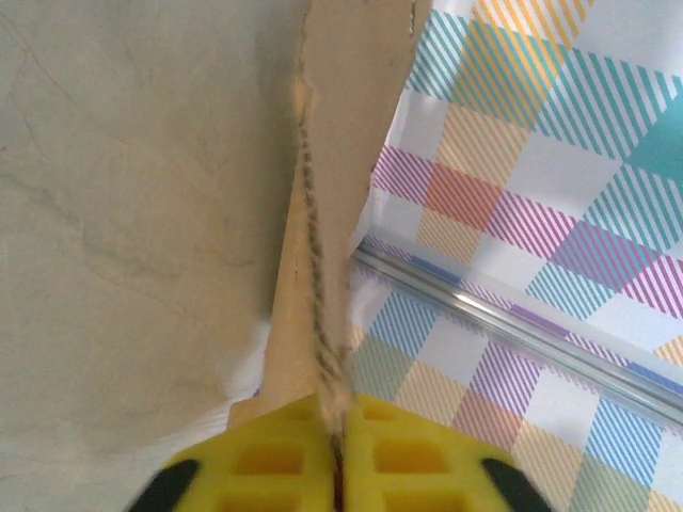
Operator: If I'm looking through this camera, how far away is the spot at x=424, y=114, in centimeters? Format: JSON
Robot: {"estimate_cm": 46.7}
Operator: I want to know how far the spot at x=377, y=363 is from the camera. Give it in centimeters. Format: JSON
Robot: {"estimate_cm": 66.2}
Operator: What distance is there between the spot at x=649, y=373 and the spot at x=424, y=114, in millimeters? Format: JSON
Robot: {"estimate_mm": 501}
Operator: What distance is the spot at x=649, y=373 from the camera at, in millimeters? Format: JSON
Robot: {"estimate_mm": 599}
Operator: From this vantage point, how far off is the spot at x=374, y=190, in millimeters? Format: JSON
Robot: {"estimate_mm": 616}
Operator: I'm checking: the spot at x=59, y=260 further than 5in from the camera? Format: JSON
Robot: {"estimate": true}
